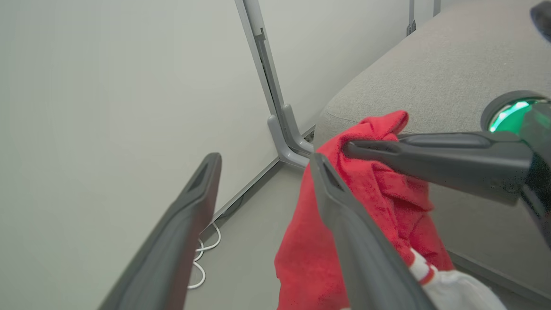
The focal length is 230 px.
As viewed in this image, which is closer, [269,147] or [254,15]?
[254,15]

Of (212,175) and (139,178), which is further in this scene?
(139,178)

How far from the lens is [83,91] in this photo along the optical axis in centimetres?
42.1

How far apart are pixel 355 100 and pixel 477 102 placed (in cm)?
20.3

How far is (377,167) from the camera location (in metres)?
0.122

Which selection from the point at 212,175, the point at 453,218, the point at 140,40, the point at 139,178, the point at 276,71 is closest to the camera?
the point at 212,175

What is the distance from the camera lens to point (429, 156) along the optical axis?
10.8 centimetres

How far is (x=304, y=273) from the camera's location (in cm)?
13.8

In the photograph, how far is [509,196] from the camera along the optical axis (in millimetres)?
92

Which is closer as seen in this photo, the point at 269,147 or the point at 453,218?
the point at 453,218

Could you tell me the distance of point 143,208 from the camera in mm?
567

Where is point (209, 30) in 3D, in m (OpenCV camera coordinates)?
(-0.164, -0.310, 0.551)

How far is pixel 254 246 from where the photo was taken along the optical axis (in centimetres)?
68.9

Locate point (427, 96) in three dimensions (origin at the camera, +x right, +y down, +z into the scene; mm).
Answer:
(270, -103, 401)

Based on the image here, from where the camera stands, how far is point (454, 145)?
11.6 centimetres

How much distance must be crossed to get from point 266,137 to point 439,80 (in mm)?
508

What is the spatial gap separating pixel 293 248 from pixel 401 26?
1.546m

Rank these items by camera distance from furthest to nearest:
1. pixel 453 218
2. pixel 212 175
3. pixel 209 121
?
pixel 209 121
pixel 453 218
pixel 212 175

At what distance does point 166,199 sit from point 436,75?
0.676m

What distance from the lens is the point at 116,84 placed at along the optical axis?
454 millimetres

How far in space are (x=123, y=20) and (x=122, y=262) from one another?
55.7 cm

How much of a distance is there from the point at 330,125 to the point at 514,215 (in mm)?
320

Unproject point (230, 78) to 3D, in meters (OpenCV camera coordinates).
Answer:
(-0.125, -0.216, 0.632)
